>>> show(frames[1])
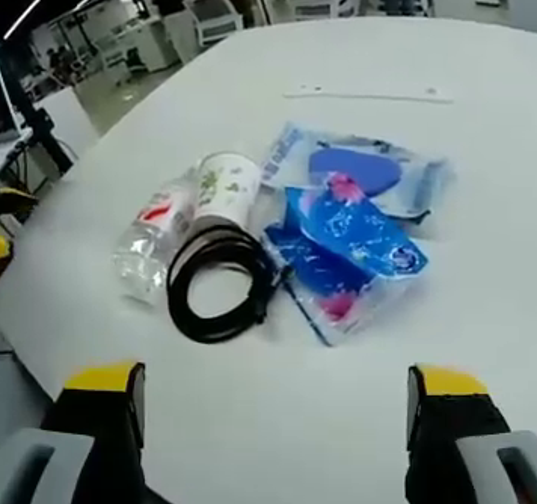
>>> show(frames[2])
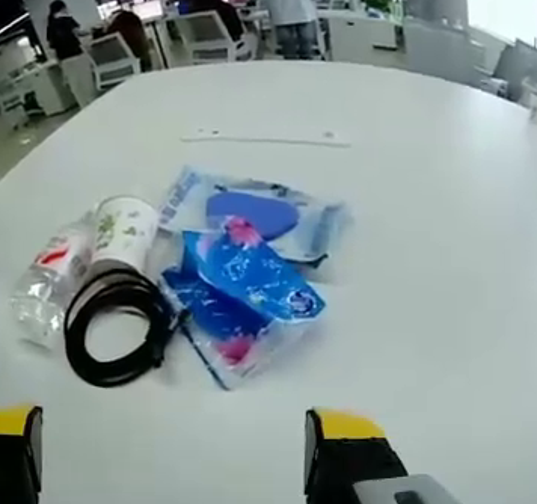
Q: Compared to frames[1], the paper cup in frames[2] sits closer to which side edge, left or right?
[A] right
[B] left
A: [B] left
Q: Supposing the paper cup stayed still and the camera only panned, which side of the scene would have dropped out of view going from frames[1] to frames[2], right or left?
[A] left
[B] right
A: [A] left
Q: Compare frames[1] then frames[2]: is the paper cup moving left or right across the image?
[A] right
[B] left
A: [B] left
